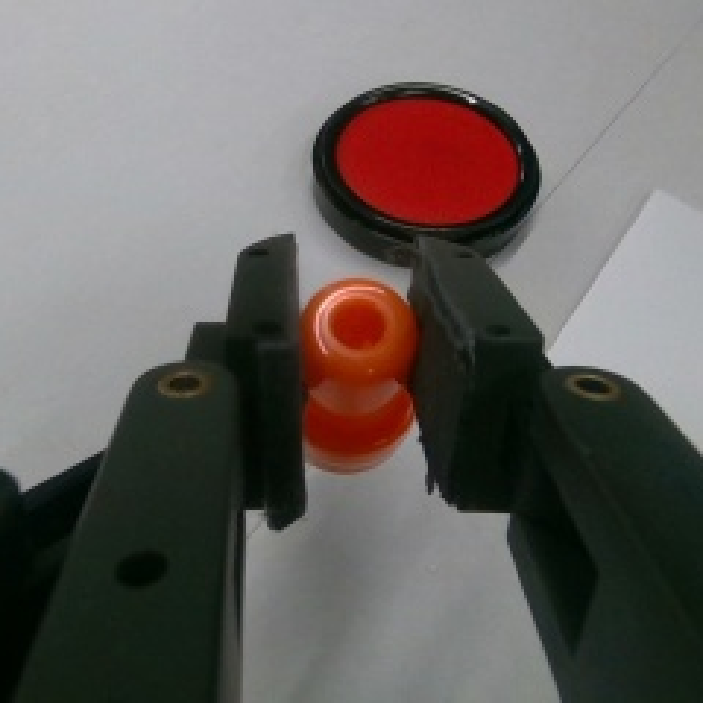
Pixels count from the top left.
Report the point-to-point distance between the orange spool-shaped stamp at (358, 329) and the red disc at (429, 165). Round it.
It comes to 0.10 m.

How far into the scene is the red disc at (429, 165), counting from the camera? Round it.
It's about 0.19 m away.

Would you mind estimating how wide the red disc at (429, 165) is? Round it.
0.05 m

